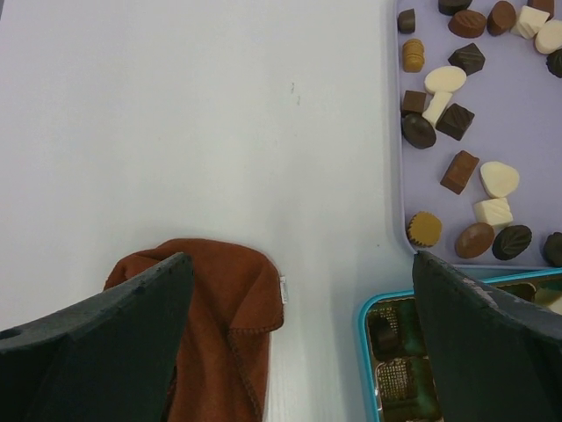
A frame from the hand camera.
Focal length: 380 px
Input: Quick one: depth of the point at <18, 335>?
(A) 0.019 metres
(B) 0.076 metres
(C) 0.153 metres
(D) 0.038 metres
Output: (B)
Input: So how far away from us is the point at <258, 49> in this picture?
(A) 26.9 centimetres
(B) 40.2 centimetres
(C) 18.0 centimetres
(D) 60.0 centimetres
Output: (B)
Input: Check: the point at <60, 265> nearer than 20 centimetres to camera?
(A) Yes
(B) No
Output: (B)
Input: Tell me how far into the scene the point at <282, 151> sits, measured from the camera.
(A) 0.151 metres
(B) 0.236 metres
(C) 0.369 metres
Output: (C)
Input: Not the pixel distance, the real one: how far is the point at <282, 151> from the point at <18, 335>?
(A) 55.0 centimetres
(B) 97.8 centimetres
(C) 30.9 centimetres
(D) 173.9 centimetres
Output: (C)
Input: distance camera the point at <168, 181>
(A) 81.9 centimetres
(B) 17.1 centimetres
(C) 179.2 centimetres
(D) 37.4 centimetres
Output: (D)
